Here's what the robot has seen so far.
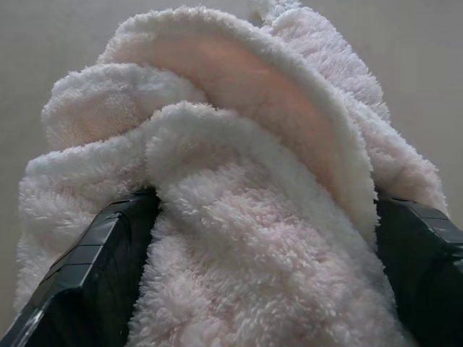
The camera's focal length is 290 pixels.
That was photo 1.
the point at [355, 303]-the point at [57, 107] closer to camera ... point at [355, 303]
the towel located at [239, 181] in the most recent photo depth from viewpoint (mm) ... 74
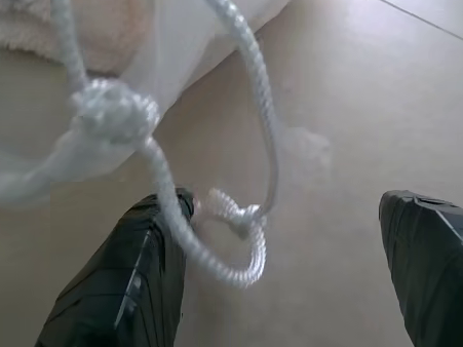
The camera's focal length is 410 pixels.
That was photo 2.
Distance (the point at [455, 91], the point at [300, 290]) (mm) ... 133
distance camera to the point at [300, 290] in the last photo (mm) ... 103
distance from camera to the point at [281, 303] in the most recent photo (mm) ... 100
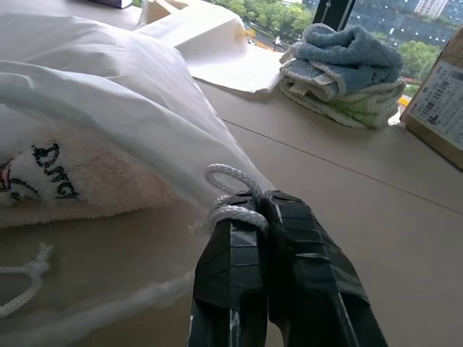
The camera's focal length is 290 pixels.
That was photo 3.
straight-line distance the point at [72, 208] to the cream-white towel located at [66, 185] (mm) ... 19
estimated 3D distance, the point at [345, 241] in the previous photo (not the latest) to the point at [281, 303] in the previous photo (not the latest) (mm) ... 28
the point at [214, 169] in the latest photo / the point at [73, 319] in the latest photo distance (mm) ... 81
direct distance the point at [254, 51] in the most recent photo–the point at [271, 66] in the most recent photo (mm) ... 65
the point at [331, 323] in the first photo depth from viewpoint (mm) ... 57
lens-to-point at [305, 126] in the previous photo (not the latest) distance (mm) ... 146
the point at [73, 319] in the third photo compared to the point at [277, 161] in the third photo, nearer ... point at [73, 319] in the third photo
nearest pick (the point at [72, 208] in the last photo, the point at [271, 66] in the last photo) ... point at [72, 208] in the last photo
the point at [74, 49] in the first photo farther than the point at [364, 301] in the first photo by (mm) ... 79
